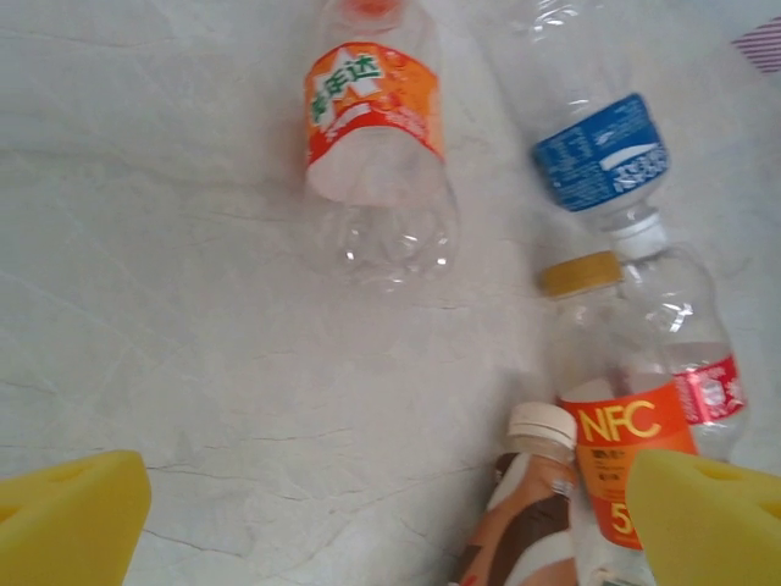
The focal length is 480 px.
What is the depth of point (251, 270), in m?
0.20
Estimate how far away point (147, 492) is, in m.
0.09
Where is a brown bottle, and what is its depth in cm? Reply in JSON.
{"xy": [519, 546], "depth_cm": 19.5}
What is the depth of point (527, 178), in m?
0.29
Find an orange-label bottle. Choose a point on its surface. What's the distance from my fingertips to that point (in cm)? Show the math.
Where the fingertips would meet: pixel (387, 476), depth ≈ 9.3 cm
Orange-label bottle: pixel (361, 84), depth ≈ 17.6 cm
Ahead = object depth - fingertip depth = 17.6 - 9.3 = 8.3 cm
Right of the fingertips ≈ -0.9 cm
Down from the fingertips ≈ -11.3 cm
Straight-line distance = sqrt(ahead^2 + right^2 + down^2) = sqrt(8.3^2 + (-0.9)^2 + (-11.3)^2) = 14.0 cm
